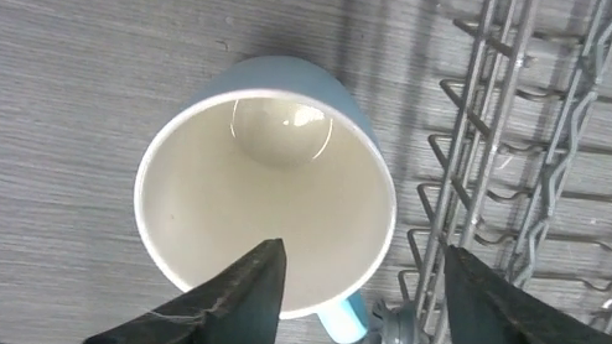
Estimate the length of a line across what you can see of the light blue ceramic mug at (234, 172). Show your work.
True size ≈ 7.8 cm
Edge pixels: (150, 143), (392, 226)
Size in the image = √((392 - 150)² + (226 - 143)²) = 256 px
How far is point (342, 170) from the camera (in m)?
0.219
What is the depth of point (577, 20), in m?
0.237
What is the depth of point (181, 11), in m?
0.217
